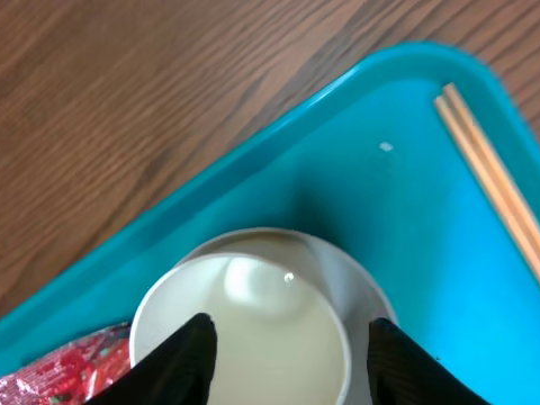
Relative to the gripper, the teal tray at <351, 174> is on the right.
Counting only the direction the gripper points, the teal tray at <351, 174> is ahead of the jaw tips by 12 centimeters.
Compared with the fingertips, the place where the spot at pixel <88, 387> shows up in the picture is lower.
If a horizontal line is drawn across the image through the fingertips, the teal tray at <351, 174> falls above it.
